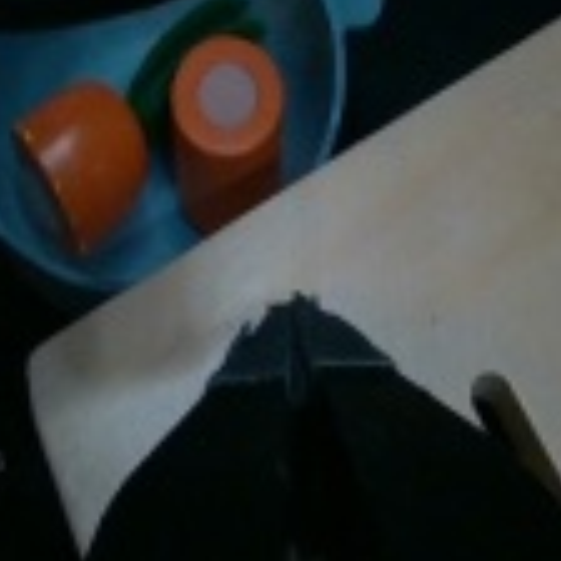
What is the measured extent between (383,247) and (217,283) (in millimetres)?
28

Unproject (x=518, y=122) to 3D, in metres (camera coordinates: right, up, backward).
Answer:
(0.041, 0.020, -0.137)

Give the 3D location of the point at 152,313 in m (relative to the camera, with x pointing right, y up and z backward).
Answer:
(-0.021, -0.004, -0.126)

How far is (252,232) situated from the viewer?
5.14 inches

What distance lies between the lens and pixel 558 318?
0.421 ft

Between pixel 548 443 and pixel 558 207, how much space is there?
1.22 inches

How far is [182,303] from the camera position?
12.7 cm

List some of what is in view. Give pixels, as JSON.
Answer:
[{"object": "blue bowl", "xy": [62, 57]}]

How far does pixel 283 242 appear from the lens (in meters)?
0.130

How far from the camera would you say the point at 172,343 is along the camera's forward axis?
0.409 feet

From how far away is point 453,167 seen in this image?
136 millimetres

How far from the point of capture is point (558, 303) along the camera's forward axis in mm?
129

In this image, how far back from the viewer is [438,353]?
0.410 ft
